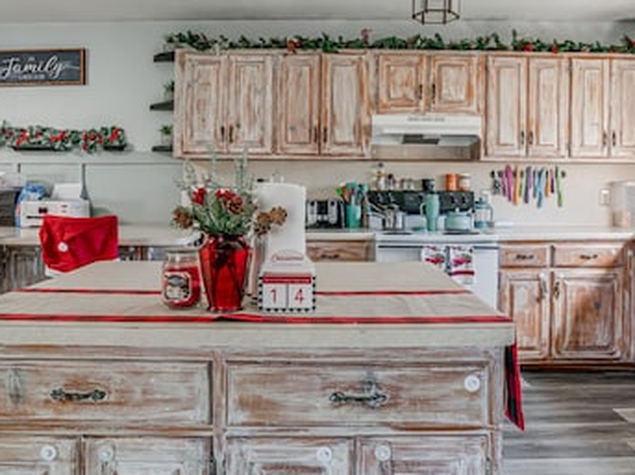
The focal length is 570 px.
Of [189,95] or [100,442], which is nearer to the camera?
[100,442]

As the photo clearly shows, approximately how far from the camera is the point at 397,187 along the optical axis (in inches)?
177

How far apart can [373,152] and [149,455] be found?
331 cm

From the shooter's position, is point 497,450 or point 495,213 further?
point 495,213

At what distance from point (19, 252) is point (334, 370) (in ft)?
10.4

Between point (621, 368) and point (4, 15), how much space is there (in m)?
5.32

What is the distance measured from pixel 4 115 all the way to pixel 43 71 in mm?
489

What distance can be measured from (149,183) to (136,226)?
14.4 inches

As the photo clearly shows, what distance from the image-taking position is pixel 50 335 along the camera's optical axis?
1.47 m

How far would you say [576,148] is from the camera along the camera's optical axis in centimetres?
418

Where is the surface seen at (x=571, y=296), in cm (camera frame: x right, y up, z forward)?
(175, -40, 391)

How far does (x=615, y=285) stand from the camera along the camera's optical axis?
3.90 metres

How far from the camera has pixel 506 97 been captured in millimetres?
4155

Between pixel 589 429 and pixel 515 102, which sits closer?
pixel 589 429

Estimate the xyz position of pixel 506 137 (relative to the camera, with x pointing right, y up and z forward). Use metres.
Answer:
(1.42, 0.75, 4.19)

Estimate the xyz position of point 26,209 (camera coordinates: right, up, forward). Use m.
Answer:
(-2.15, 0.22, 4.39)

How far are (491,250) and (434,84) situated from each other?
4.27 ft

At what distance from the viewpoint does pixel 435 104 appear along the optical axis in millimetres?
4150

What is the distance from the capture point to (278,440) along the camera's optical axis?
4.83 ft

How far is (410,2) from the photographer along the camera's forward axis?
4043 millimetres

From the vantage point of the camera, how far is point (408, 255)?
12.7ft

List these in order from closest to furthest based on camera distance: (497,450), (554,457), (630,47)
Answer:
(497,450) → (554,457) → (630,47)

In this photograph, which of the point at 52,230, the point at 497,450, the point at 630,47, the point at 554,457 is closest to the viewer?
the point at 497,450
